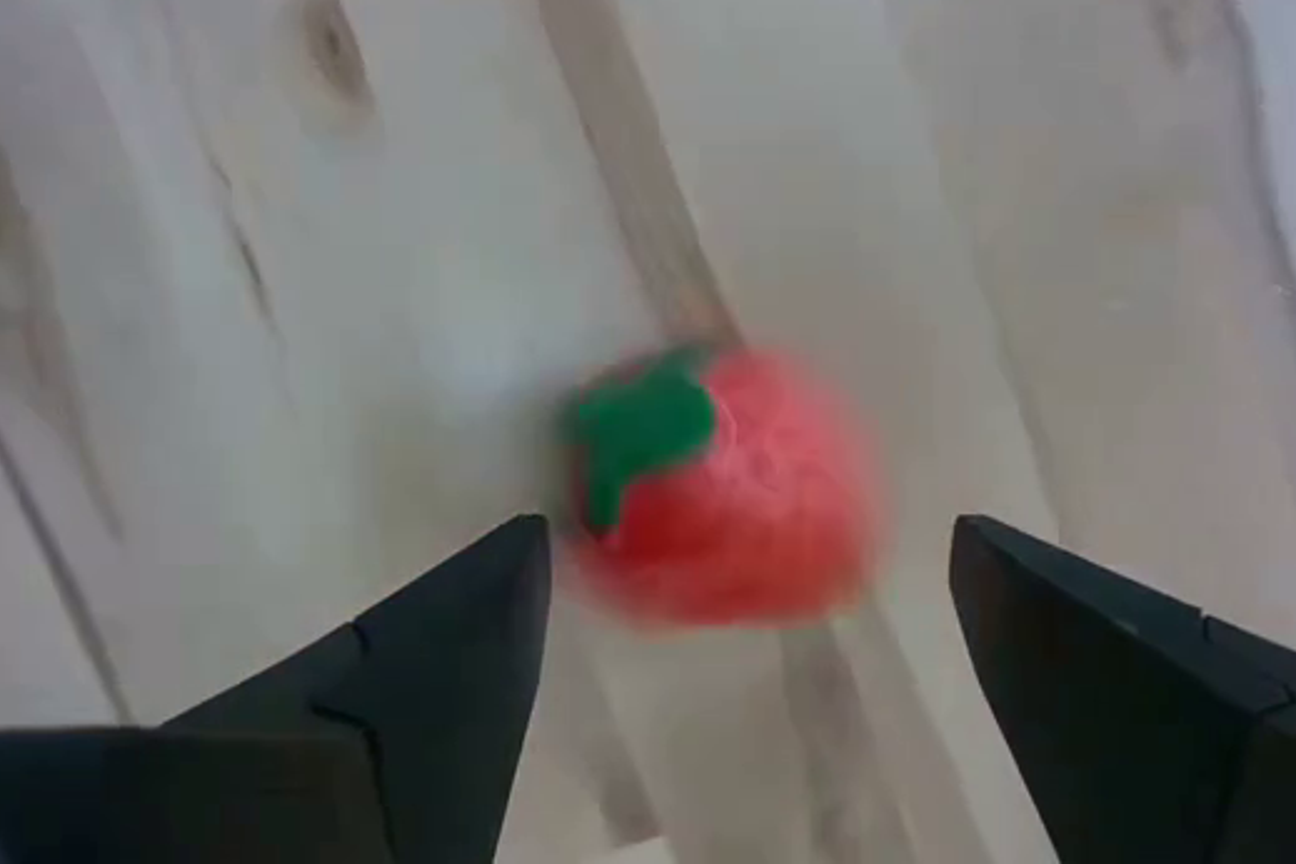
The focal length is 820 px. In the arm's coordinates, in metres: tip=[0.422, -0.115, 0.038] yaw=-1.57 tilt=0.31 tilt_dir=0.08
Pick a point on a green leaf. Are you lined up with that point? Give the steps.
Green leaf: at (645, 423)
Where the gripper would land: (768, 532)
Gap right in the picture ≈ -0.018 m
Gap up in the picture ≈ 0.016 m
Picture right, in the arm's axes = (cos(yaw), sin(yaw)) = (cos(-1.57), sin(-1.57)) = (0.001, -1.000)
Picture up, in the arm's axes = (-sin(yaw), cos(yaw)) = (1.000, 0.001)
Move = gap right × picture right + gap up × picture up = -0.018 × (0.001, -1.000) + 0.016 × (1.000, 0.001) = (0.016, 0.018) m
Goal = tip + move = (0.422, -0.115) + (0.016, 0.018) = (0.438, -0.097) m
Distance to move = √(0.016² + 0.018²) = 0.024 m
Lined up (within 0.02 m)? 0.024 ≥ 0.02, so no
